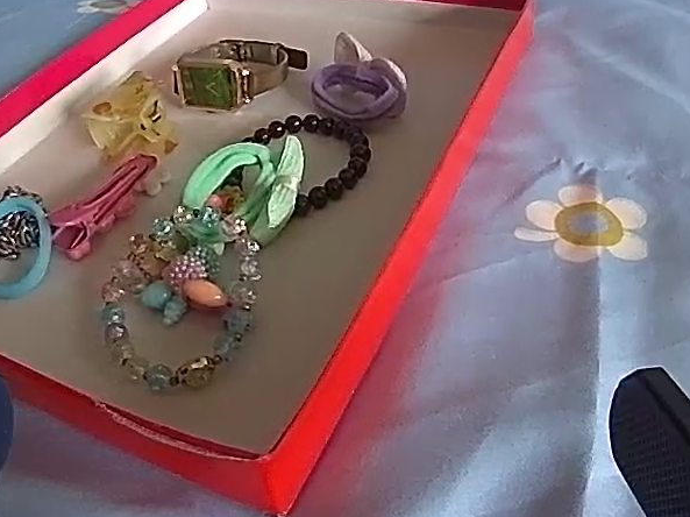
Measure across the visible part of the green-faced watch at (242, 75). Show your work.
Real size ≈ 5.4 cm
Edge pixels: (172, 75), (285, 75)
Size in pixels = 285 - 172 = 113 px
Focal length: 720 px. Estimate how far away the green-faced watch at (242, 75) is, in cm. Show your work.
Distance from the camera = focal length * real size / size in pixels = 720 * 5.4 / 113 = 34.4 cm
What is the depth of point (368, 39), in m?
0.373
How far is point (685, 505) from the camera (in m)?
0.078
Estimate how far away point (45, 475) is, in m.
0.170
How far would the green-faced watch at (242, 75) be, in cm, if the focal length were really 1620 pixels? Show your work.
Distance from the camera = focal length * real size / size in pixels = 1620 * 5.4 / 113 = 77.4 cm
